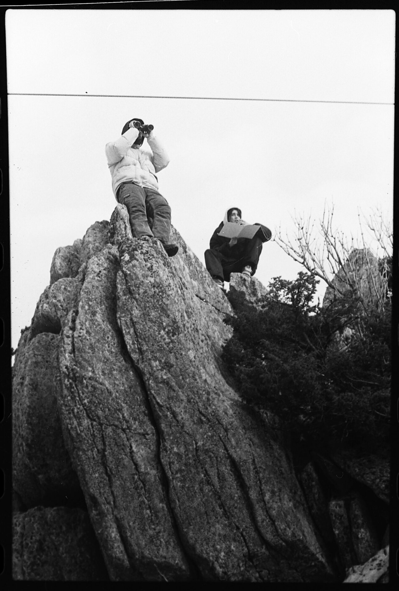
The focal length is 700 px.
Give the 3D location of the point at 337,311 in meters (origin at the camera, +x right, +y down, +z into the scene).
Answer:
(2.59, 0.30, 13.19)

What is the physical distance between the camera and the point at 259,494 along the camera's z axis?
38.4 ft

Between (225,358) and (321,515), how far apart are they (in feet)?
10.7

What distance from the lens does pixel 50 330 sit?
46.4ft

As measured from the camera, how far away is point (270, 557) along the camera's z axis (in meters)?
11.4

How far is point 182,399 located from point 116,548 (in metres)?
2.61

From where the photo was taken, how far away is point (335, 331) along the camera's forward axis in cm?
1336

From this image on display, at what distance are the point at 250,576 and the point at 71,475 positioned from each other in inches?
138

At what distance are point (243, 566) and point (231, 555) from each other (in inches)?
10.1

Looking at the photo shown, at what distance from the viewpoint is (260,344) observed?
13.2 m

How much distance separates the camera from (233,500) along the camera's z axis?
11617 mm

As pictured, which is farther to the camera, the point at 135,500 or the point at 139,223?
the point at 139,223

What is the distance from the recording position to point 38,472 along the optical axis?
1237cm

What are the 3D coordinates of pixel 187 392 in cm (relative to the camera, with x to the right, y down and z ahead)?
(-20, 167, 1206)

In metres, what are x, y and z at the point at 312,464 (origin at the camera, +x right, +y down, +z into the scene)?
(2.03, 3.03, 12.58)

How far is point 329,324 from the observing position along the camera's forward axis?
13.3 metres

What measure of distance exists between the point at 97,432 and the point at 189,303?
3.07 m

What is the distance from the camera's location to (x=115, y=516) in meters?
11.3

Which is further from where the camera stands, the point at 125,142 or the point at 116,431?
the point at 125,142

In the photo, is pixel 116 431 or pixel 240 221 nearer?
pixel 116 431

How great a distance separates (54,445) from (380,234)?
7458 millimetres
